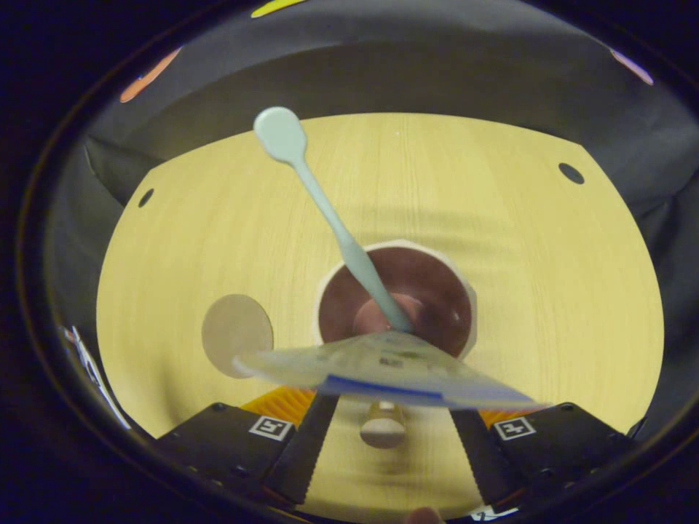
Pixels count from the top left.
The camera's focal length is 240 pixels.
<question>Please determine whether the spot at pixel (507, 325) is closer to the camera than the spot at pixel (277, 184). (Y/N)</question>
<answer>Y.</answer>
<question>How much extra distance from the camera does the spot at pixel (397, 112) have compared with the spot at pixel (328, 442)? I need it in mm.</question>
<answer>by 185 mm</answer>
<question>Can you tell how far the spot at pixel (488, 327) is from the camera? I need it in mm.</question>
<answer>173 mm, roughly.</answer>
